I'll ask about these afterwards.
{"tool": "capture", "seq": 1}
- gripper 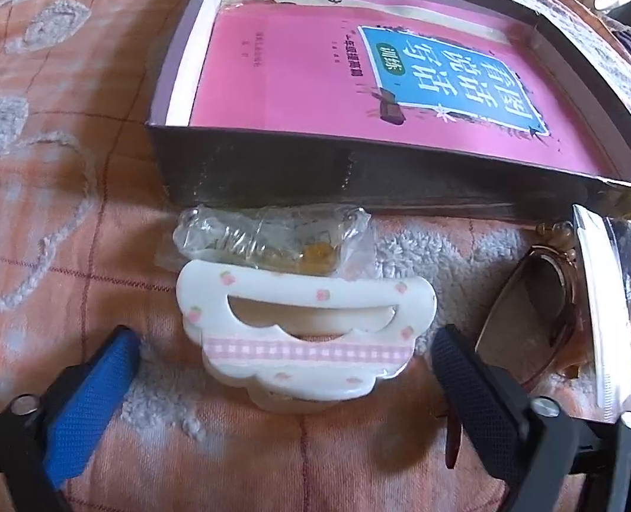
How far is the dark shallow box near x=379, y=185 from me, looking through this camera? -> 4.9 inches.
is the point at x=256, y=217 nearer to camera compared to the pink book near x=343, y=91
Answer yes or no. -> Yes.
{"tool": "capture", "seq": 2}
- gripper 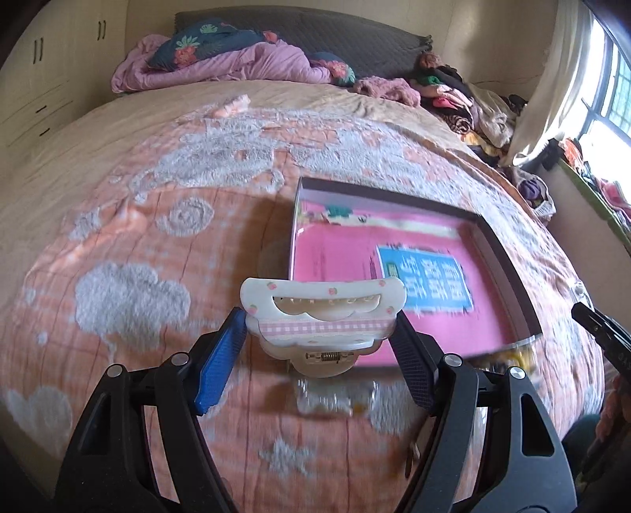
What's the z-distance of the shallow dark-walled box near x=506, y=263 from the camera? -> 10.7 inches.
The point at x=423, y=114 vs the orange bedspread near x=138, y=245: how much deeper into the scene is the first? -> 33.0 inches.
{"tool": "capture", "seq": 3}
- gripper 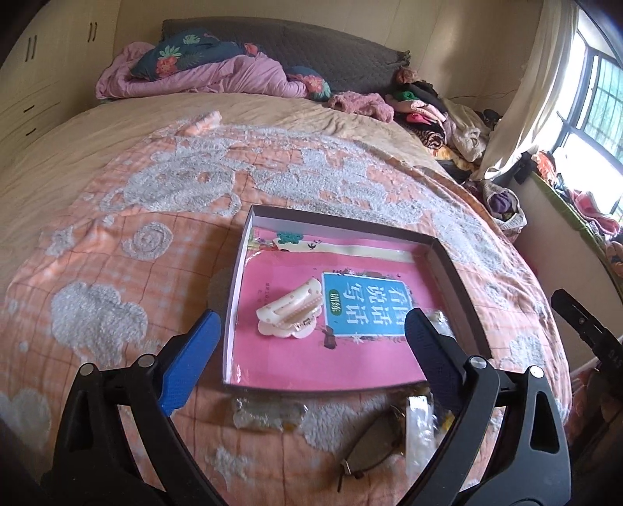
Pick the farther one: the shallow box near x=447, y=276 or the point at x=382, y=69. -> The point at x=382, y=69.
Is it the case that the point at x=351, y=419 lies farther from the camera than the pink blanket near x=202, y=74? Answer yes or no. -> No.
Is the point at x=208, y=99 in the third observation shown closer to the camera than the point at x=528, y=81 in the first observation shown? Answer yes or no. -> No.
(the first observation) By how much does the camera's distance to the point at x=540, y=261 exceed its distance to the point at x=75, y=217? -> 1.1 inches.
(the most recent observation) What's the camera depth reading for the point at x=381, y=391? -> 8.1 inches.
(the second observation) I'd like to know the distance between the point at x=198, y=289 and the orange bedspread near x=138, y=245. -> 4.2 inches.
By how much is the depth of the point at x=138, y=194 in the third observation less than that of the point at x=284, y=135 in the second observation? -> 6.2 inches.
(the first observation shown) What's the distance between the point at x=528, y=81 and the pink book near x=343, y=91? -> 6.8 inches.
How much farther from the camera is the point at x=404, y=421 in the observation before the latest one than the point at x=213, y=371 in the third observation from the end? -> 2.7 inches.
